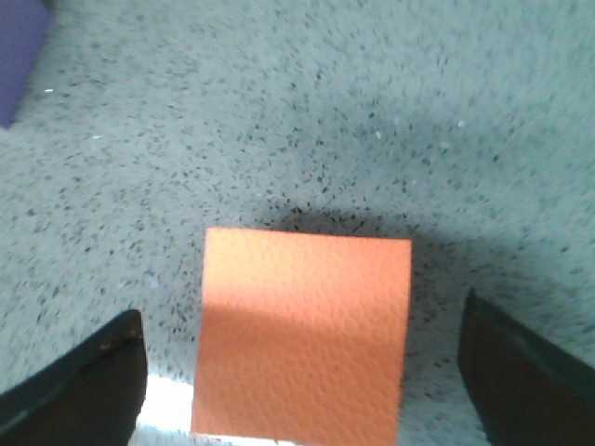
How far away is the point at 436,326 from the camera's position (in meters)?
0.185

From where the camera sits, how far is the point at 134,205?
0.651 ft

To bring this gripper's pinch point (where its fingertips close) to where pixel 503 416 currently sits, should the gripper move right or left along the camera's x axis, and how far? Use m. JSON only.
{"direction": "right", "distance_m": 0.040}

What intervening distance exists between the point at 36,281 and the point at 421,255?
0.162 metres

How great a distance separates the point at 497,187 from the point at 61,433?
17.6 centimetres

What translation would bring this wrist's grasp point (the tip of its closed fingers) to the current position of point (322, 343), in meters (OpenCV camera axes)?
(0.005, 0.004, 0.010)

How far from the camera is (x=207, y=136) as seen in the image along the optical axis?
0.202m

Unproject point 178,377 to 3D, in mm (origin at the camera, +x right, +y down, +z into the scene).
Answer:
(-47, 67, 186)

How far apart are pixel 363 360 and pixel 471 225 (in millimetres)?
91

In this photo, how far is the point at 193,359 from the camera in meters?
0.187

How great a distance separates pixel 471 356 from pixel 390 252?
0.034m

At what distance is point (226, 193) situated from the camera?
0.198 meters

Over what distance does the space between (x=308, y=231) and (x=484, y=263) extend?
0.073m

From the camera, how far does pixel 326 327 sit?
0.419 ft

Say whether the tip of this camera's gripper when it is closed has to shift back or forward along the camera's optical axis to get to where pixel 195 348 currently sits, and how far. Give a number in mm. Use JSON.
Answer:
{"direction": "forward", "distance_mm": 71}

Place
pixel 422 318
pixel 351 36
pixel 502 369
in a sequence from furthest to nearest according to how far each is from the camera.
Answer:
pixel 351 36
pixel 422 318
pixel 502 369

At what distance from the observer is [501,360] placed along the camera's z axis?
94mm

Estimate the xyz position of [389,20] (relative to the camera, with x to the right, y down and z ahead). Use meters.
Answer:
(0.042, -0.086, 0.207)

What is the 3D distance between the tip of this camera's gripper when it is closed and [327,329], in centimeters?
1.3

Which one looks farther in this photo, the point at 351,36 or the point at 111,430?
the point at 351,36

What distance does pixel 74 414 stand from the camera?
0.081 m

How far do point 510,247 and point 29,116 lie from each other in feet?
0.707

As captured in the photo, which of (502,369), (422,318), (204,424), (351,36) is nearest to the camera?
(502,369)

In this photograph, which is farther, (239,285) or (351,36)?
(351,36)

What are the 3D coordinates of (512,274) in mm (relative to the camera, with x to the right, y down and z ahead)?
(88, 25, 186)

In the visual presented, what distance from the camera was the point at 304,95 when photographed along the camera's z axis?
203 mm
